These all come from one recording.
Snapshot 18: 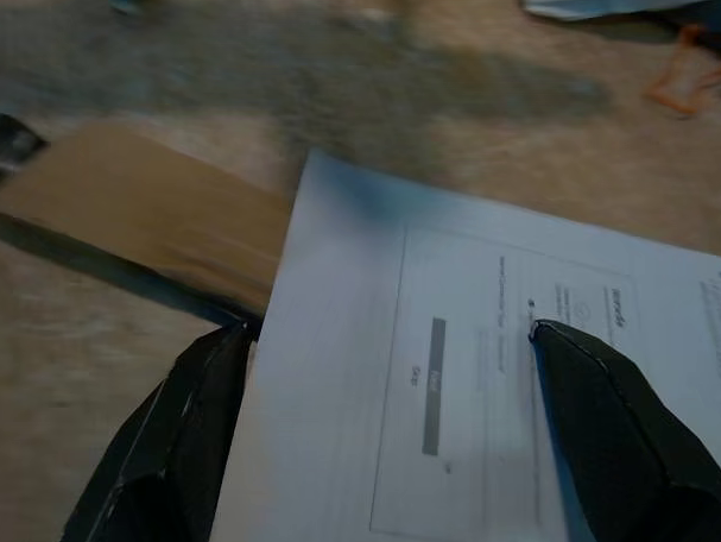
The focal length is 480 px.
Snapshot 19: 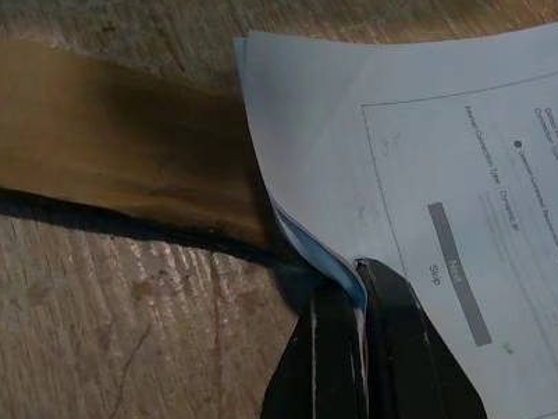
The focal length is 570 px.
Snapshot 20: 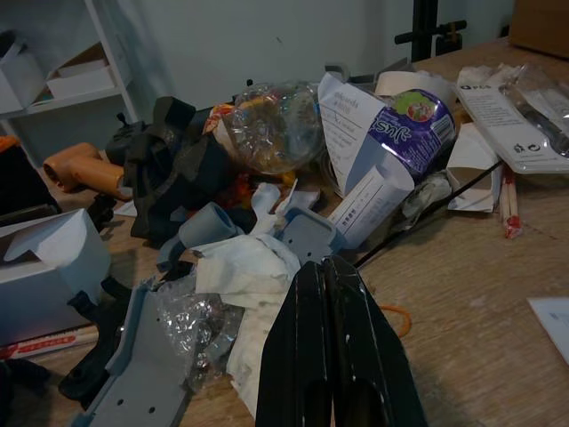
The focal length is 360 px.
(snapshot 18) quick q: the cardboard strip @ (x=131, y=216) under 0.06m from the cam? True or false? false
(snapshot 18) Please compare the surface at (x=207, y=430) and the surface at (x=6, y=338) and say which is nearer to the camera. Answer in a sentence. Comparing the surface at (x=207, y=430) with the surface at (x=6, y=338), the nearer to the camera is the surface at (x=207, y=430).
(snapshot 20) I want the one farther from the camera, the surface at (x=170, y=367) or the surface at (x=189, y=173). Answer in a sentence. Seen from the camera, of the surface at (x=170, y=367) and the surface at (x=189, y=173) the further one is the surface at (x=189, y=173).
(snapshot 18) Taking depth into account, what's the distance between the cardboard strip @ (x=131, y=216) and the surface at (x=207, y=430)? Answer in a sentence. The surface at (x=207, y=430) lies at a distance from the cardboard strip @ (x=131, y=216) of about 0.060m.
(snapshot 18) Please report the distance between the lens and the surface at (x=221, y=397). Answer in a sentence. The distance between the lens and the surface at (x=221, y=397) is 0.086m.
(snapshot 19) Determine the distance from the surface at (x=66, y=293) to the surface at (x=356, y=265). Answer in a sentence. The real-world distance between the surface at (x=66, y=293) and the surface at (x=356, y=265) is approximately 0.055m.
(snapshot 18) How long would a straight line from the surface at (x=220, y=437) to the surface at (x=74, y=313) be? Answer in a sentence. The Euclidean distance from the surface at (x=220, y=437) to the surface at (x=74, y=313) measures 0.050m.
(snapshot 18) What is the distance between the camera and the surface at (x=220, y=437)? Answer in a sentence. Looking through the camera, the surface at (x=220, y=437) is about 0.084m away.
